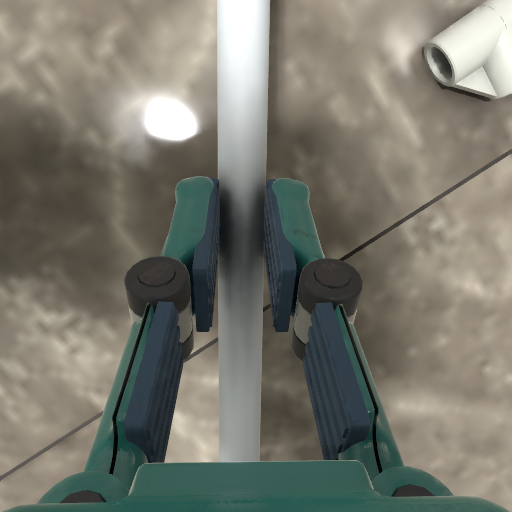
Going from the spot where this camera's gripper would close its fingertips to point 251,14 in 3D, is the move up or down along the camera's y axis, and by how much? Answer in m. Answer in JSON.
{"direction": "up", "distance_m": 0.063}

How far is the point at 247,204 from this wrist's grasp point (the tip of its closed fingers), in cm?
1.1

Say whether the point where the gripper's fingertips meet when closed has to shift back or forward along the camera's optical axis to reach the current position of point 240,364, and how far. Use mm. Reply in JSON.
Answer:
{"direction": "forward", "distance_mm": 19}

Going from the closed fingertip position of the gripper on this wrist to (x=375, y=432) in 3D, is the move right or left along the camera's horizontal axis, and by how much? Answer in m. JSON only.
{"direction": "right", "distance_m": 0.026}

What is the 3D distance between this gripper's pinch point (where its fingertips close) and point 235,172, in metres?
0.02

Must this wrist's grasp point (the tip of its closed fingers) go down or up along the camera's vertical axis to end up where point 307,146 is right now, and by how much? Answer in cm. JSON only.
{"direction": "up", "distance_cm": 4.8}

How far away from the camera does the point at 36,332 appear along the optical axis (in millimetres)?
234

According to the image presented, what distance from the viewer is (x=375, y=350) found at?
0.810 feet

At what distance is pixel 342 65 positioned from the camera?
0.685 feet

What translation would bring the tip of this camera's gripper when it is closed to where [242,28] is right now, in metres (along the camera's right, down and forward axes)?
(0.000, -0.060, -0.009)

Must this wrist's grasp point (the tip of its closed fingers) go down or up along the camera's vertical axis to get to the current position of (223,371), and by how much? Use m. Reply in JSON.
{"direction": "down", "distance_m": 0.048}

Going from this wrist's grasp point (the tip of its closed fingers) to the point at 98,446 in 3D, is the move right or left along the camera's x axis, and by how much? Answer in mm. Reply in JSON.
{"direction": "left", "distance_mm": 24}

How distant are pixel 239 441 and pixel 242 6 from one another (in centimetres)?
14.5

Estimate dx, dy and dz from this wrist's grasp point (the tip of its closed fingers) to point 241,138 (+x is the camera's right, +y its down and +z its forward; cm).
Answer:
(0.0, -3.0, -0.1)

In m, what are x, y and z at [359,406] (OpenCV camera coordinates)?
(0.018, 0.027, 0.078)

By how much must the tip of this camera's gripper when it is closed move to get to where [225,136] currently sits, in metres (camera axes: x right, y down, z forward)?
(-0.005, -0.031, 0.001)

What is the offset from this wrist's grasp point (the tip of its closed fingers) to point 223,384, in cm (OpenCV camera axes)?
(-0.8, 5.3, 2.4)

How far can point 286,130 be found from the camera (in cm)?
21.5
